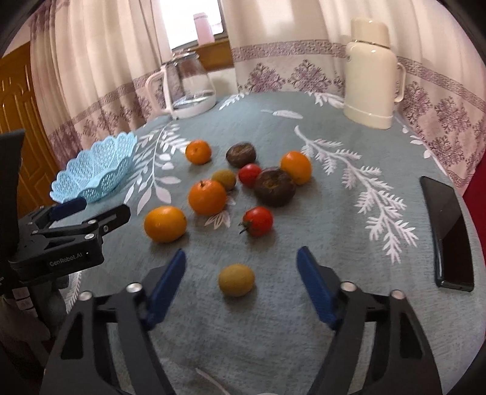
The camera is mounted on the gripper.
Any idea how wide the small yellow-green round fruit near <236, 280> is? 2.8 centimetres wide.
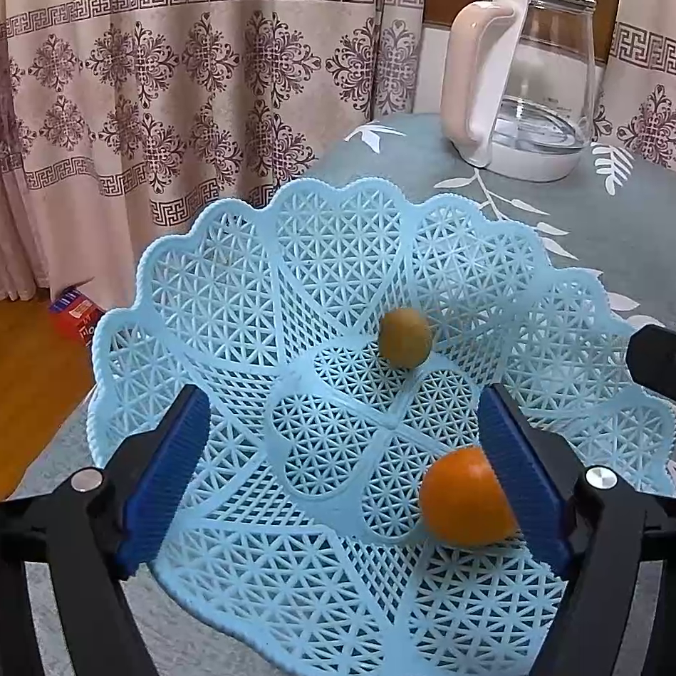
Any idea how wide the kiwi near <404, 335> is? 2.6 centimetres wide.
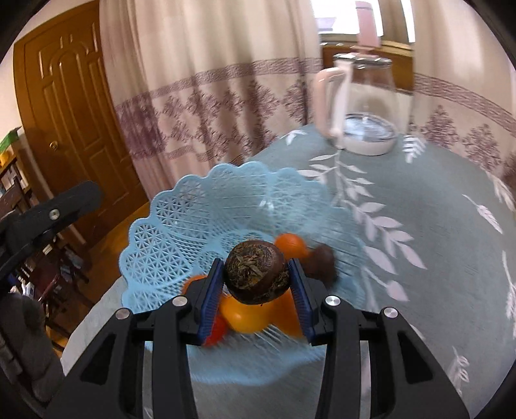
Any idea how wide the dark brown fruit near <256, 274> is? 3.6 centimetres wide.
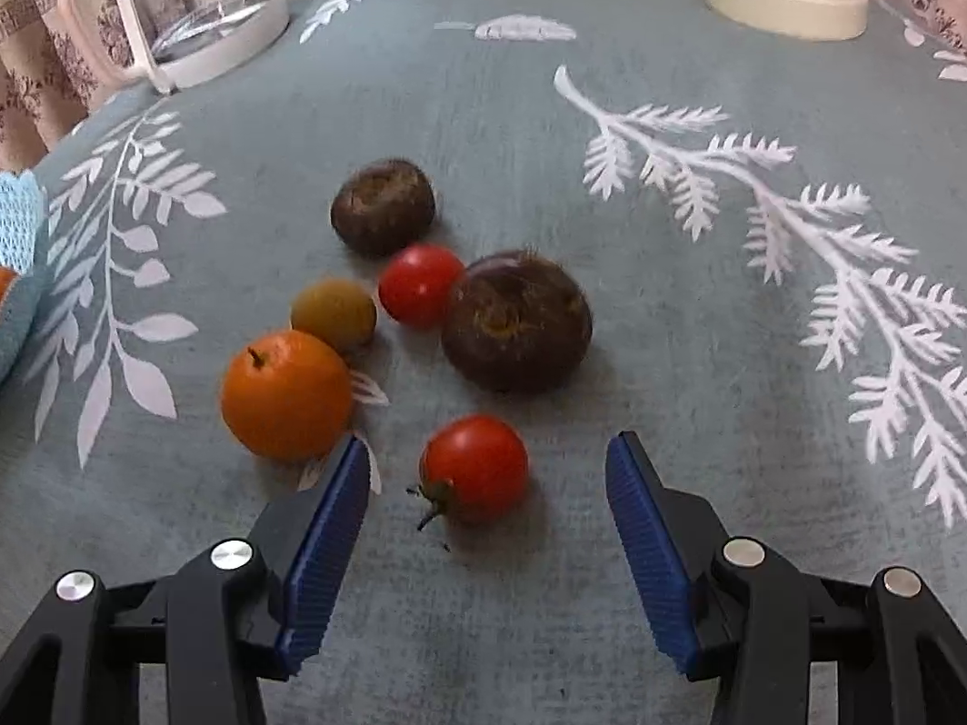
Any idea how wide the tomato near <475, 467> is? 2.8 centimetres wide.
